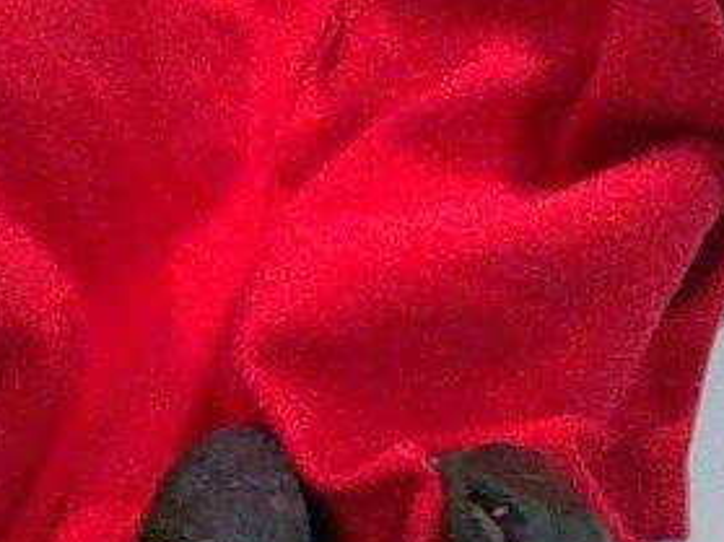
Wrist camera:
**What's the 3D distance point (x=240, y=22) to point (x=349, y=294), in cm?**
Around 5.1 centimeters.

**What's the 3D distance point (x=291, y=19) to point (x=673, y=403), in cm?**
Around 6.9 centimeters.

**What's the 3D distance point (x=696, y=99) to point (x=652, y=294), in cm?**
Around 2.1 centimeters.

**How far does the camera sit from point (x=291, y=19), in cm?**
Estimated at 14.3 centimeters.

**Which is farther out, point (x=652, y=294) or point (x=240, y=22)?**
Point (x=240, y=22), I'd say.

